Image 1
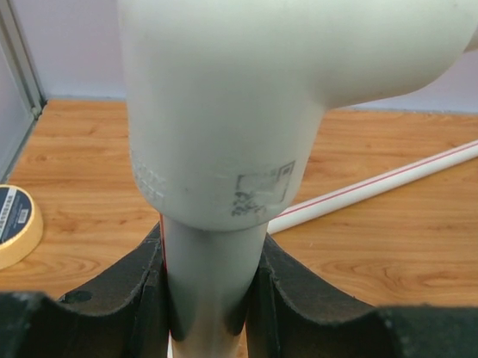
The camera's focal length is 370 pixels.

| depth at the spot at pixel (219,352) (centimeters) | 12 |
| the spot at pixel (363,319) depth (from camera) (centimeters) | 4 |
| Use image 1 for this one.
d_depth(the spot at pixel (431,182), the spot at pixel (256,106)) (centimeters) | 53 |
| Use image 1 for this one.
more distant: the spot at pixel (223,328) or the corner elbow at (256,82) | spot at pixel (223,328) |
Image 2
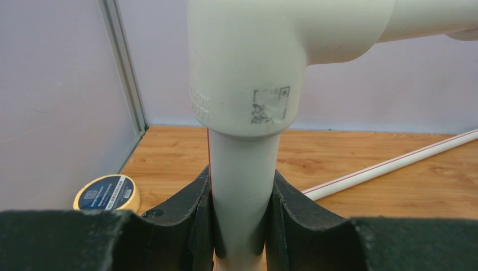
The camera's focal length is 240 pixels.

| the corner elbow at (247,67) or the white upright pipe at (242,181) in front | corner elbow |
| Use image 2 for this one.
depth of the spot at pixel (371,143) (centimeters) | 65 |
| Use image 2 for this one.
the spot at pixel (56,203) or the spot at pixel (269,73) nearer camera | spot at pixel (269,73) |
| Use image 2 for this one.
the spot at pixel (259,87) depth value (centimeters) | 6 |
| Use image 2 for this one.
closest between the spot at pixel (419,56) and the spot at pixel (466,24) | spot at pixel (466,24) |
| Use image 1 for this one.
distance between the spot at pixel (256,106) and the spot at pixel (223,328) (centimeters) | 8 |
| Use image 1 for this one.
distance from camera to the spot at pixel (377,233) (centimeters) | 50 |
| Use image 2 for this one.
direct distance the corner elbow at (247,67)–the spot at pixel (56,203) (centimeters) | 52 |
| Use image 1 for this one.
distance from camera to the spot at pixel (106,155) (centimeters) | 56 |
